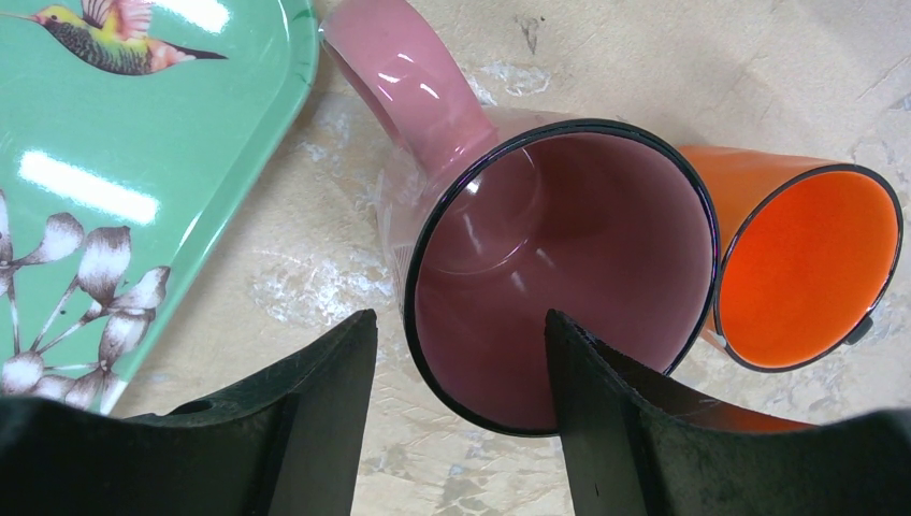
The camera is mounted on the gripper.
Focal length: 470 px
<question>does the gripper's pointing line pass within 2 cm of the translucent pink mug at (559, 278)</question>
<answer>no</answer>
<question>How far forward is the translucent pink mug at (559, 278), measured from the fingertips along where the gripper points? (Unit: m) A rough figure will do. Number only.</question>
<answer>0.04</answer>
